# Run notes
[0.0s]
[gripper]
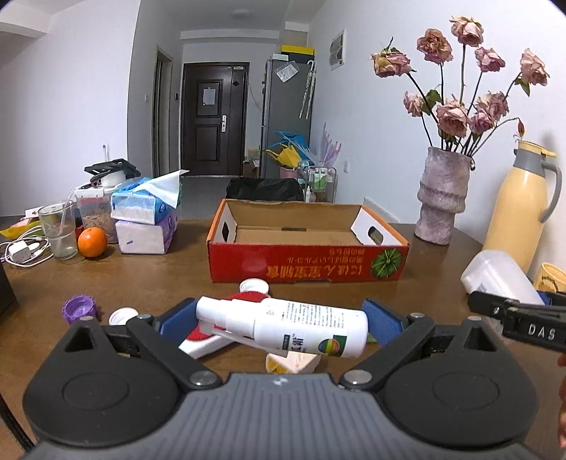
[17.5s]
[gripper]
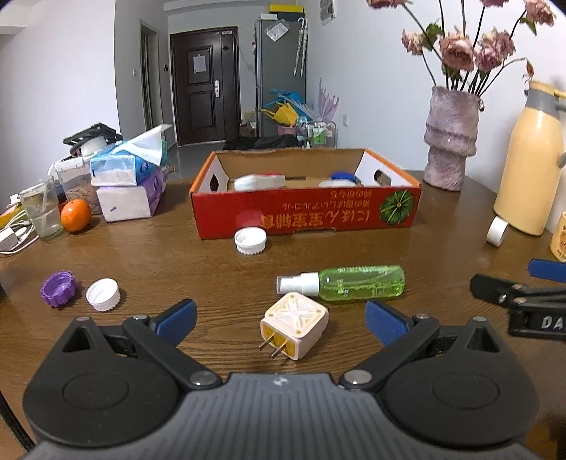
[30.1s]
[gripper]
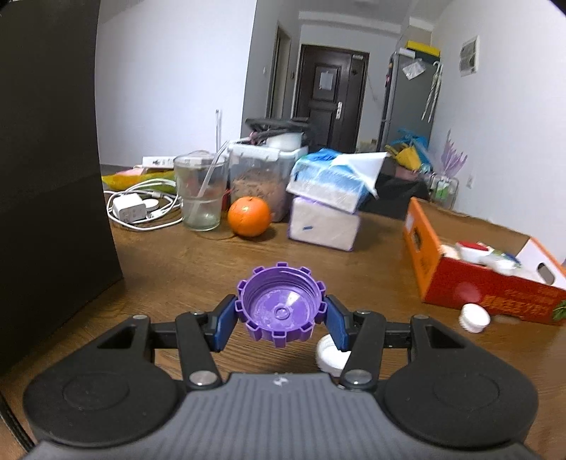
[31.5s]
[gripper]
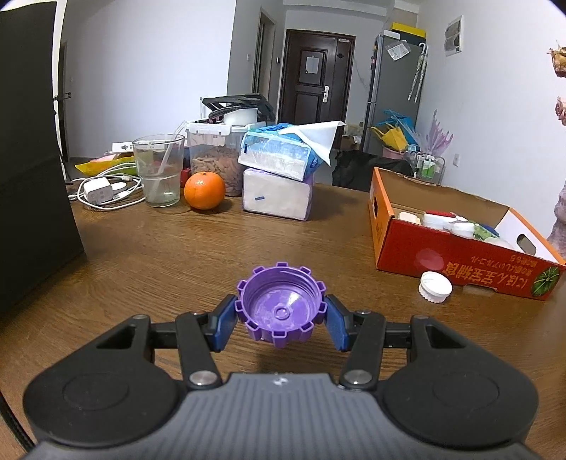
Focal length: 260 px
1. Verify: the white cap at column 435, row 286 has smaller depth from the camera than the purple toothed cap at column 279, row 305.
No.
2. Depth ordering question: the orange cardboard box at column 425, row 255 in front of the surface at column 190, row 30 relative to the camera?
Yes.
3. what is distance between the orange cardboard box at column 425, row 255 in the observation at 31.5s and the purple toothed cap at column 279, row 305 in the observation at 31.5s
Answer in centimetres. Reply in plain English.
Taking depth into account, the orange cardboard box at column 425, row 255 in the observation at 31.5s and the purple toothed cap at column 279, row 305 in the observation at 31.5s are 21.1 cm apart.
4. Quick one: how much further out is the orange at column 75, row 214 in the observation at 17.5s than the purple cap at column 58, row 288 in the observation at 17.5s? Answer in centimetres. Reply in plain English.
From the viewpoint, the orange at column 75, row 214 in the observation at 17.5s is farther than the purple cap at column 58, row 288 in the observation at 17.5s by approximately 11.5 cm.
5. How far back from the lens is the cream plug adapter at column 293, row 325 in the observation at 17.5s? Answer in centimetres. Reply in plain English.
The cream plug adapter at column 293, row 325 in the observation at 17.5s lies at roughly 19.5 cm from the camera.
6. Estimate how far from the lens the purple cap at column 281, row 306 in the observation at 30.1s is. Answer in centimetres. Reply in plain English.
The estimated depth of the purple cap at column 281, row 306 in the observation at 30.1s from the camera is 14.7 cm.
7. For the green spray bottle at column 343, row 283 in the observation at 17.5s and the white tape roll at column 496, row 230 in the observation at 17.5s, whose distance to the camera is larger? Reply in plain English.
Comparing the green spray bottle at column 343, row 283 in the observation at 17.5s with the white tape roll at column 496, row 230 in the observation at 17.5s, the object at greater depth is the white tape roll.
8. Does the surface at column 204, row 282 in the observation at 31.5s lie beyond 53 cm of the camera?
No.
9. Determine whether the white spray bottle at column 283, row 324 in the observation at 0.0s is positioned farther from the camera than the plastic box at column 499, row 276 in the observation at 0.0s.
No.
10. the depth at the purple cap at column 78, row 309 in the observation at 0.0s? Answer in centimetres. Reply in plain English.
The purple cap at column 78, row 309 in the observation at 0.0s appears at a camera distance of 28.4 cm.
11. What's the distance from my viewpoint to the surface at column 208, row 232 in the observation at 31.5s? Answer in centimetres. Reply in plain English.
The camera is separated from the surface at column 208, row 232 in the observation at 31.5s by 34.5 cm.
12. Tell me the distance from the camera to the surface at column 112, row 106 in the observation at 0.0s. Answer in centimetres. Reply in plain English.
The surface at column 112, row 106 in the observation at 0.0s lies at roughly 203.3 cm from the camera.
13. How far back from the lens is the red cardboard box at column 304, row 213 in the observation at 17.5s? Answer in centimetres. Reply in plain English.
From where the picture was taken, the red cardboard box at column 304, row 213 in the observation at 17.5s is about 35.0 cm away.
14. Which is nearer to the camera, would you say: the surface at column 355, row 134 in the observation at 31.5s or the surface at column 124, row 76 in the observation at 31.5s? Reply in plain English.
Of the surface at column 355, row 134 in the observation at 31.5s and the surface at column 124, row 76 in the observation at 31.5s, the shallower in depth is the surface at column 124, row 76 in the observation at 31.5s.
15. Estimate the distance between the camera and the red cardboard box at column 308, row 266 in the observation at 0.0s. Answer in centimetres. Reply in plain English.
Relative to the camera, the red cardboard box at column 308, row 266 in the observation at 0.0s sits at a depth of 40.4 cm.
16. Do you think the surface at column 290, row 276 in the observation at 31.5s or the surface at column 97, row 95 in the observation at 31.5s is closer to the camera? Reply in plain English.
Of the surface at column 290, row 276 in the observation at 31.5s and the surface at column 97, row 95 in the observation at 31.5s, the lower depth value goes to the surface at column 290, row 276 in the observation at 31.5s.
